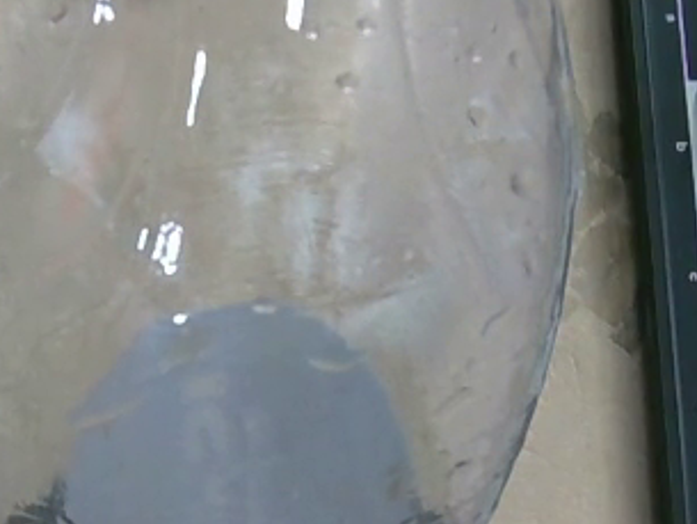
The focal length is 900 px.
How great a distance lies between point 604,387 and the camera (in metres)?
0.269

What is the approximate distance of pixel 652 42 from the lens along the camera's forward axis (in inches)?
10.28

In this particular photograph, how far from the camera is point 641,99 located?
0.850 ft

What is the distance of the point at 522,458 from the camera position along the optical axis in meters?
0.262

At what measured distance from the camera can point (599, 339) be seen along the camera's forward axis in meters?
0.270

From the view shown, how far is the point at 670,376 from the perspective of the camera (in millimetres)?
253

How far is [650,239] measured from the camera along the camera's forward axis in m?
0.256

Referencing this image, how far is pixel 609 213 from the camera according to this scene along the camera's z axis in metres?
0.275

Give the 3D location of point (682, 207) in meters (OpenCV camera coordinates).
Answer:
(0.090, -0.014, 0.258)

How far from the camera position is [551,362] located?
266 mm
